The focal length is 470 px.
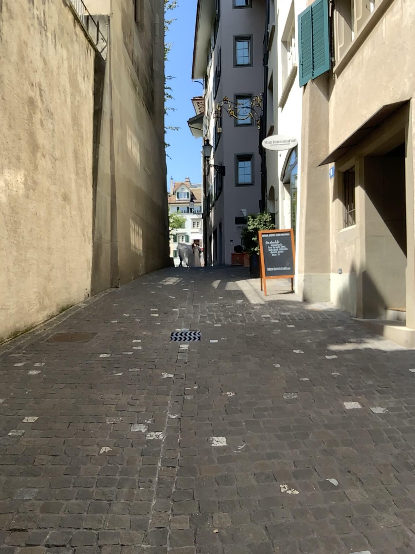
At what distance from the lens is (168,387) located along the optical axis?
375cm

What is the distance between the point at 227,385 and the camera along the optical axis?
3773 millimetres

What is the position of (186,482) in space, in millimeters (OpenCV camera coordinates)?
(-116, 1072, 2410)

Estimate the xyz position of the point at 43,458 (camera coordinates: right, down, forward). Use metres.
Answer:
(-0.93, 1.03, 2.62)

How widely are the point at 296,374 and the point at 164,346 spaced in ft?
5.00

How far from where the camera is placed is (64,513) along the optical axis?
84.6 inches

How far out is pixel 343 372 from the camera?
12.9ft

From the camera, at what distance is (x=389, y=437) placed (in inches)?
111

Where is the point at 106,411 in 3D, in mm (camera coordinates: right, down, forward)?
(-718, 951, 3262)

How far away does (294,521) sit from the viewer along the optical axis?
2.08 metres

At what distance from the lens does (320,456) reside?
2613 mm

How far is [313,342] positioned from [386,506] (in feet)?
9.09

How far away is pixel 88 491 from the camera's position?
2314mm

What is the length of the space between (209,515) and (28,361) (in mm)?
2762

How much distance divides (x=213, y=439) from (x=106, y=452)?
652 mm

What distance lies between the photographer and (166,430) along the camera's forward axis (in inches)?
118
